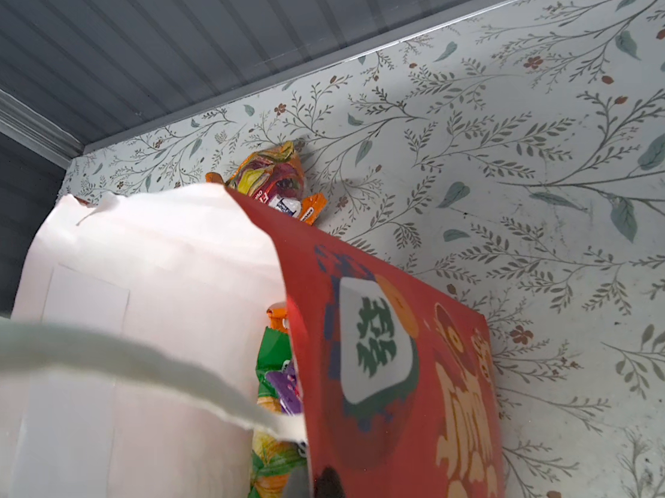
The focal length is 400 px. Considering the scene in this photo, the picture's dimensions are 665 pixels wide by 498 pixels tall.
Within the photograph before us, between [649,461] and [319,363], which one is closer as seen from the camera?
[319,363]

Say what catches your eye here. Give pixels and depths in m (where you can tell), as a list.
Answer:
- bag (383, 408): 0.114 m
- white cord handle (11, 346)

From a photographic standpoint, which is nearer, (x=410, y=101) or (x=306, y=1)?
(x=410, y=101)

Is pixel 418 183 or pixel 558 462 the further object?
pixel 418 183

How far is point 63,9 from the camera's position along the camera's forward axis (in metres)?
0.535

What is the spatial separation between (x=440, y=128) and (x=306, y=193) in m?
0.155

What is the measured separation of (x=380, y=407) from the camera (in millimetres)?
113

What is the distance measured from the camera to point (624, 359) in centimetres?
28.5

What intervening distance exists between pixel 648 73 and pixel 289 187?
32.8 cm

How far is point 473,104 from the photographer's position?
1.360ft

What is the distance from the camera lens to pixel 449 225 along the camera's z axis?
1.241 ft

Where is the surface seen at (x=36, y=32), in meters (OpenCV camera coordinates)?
(-0.429, -0.293, 0.572)

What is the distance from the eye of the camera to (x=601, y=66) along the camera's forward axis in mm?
370

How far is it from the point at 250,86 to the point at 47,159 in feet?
1.577

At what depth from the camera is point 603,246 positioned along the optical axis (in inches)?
12.48

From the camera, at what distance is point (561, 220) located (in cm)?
33.8

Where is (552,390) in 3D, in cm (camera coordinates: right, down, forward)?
(15.9, 9.7, 29.7)

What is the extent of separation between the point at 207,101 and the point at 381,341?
60.5cm
